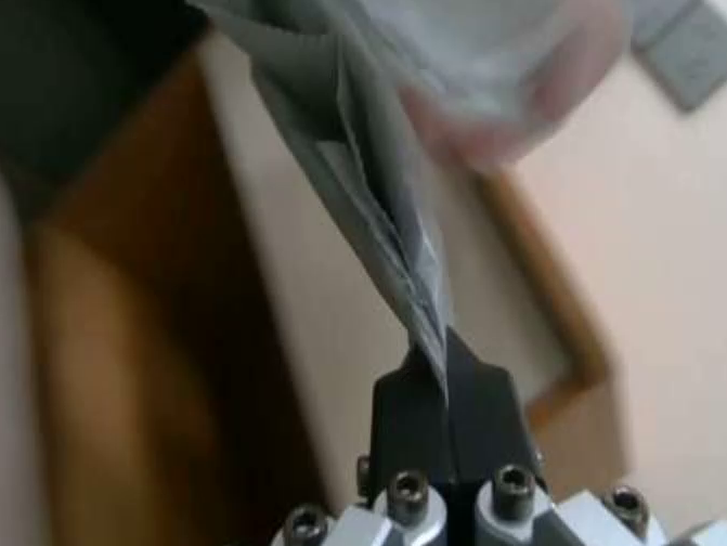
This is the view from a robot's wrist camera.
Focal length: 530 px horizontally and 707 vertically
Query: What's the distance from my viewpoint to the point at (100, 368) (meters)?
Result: 0.532 meters.
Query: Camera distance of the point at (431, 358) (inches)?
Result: 5.1 inches.
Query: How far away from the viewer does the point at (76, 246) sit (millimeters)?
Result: 579 millimeters.
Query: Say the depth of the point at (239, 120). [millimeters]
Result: 493 millimeters.
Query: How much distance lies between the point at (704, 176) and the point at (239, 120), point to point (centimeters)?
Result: 51.8 centimeters.
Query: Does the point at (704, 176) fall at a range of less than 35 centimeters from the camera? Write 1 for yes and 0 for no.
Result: 0
